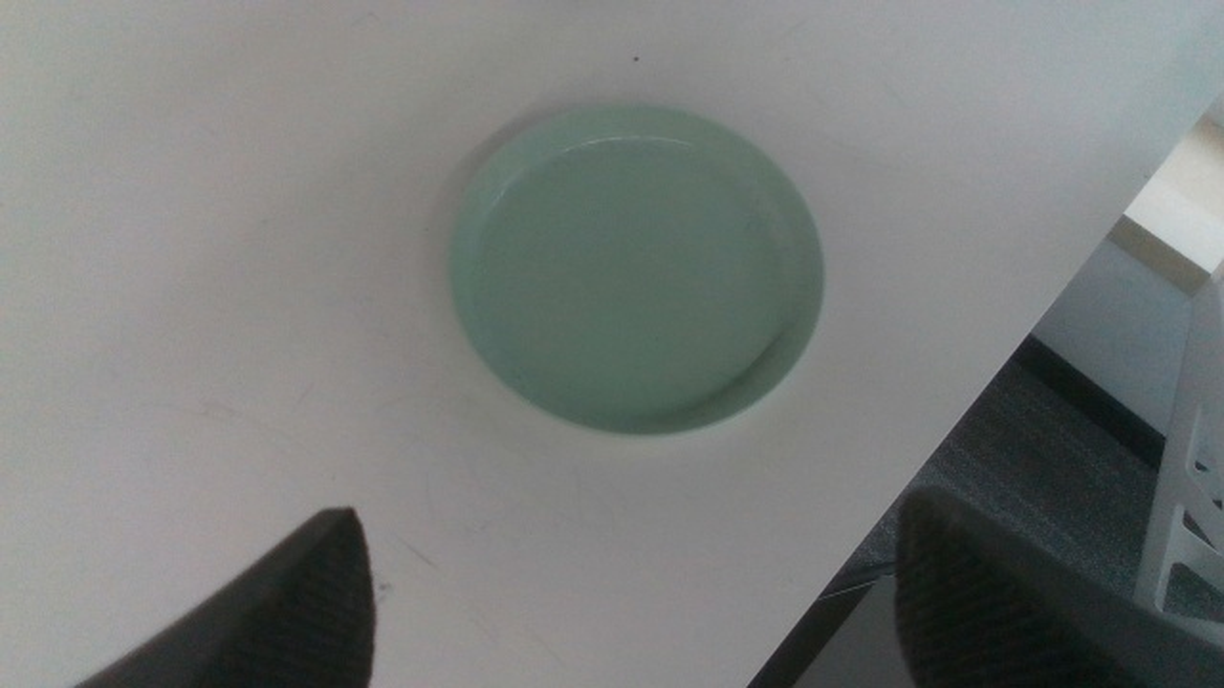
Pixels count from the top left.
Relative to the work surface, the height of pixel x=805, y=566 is 0 cm.
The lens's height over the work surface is 39 cm.
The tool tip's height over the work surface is 27 cm.
